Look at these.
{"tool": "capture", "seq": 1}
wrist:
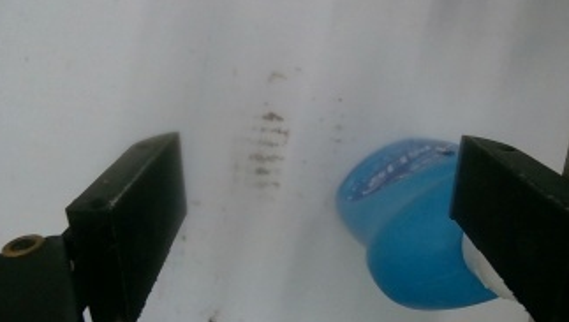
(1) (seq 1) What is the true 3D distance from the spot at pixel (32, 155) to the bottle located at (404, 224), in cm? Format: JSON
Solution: {"estimate_cm": 30.7}
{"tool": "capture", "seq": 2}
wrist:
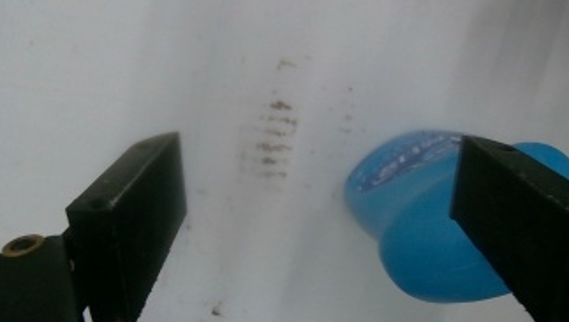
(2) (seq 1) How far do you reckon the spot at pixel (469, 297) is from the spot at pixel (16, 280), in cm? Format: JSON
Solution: {"estimate_cm": 15.0}
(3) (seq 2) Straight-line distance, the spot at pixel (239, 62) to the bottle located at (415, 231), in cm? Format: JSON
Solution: {"estimate_cm": 20.1}
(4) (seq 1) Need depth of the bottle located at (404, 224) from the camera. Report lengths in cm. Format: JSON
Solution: {"estimate_cm": 16.1}
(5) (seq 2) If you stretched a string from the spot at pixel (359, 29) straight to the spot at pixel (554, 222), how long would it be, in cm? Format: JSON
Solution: {"estimate_cm": 25.2}
